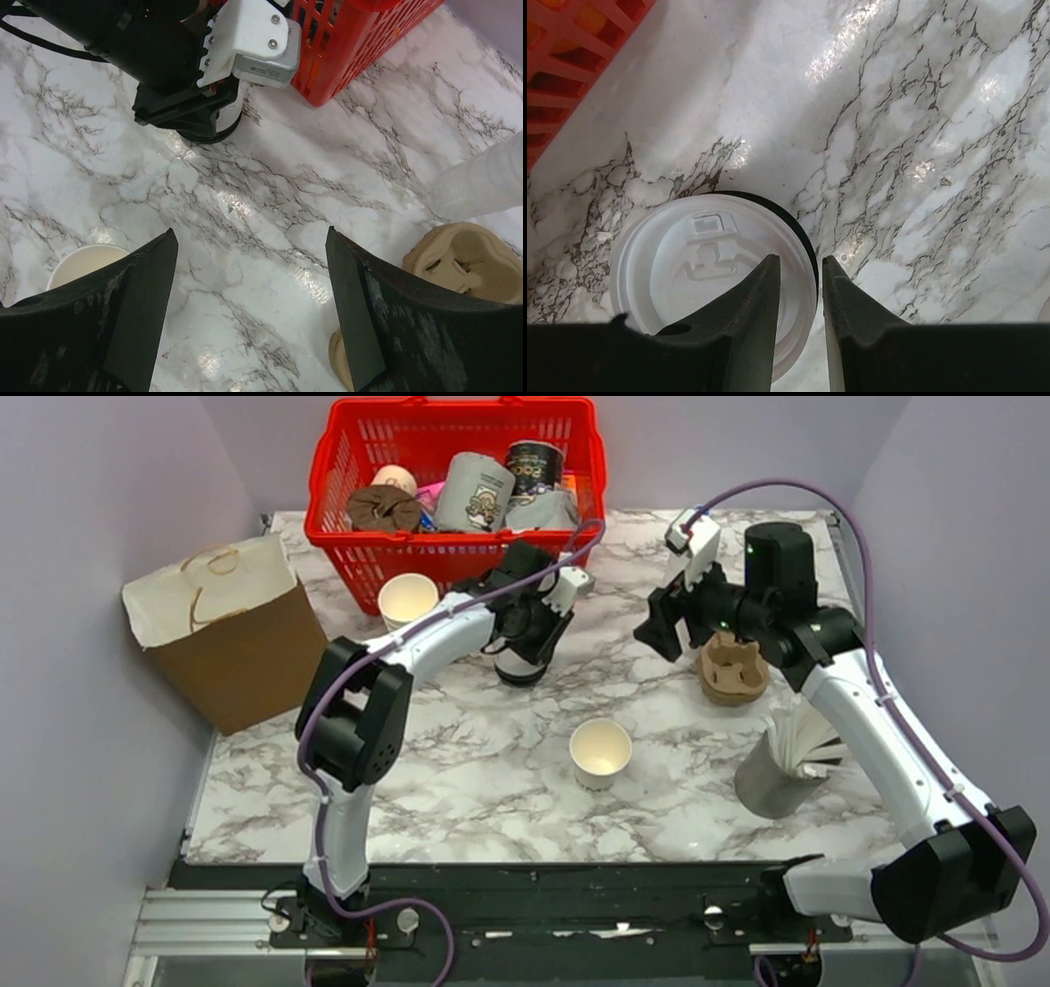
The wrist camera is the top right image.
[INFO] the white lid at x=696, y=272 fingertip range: 2.8 inches
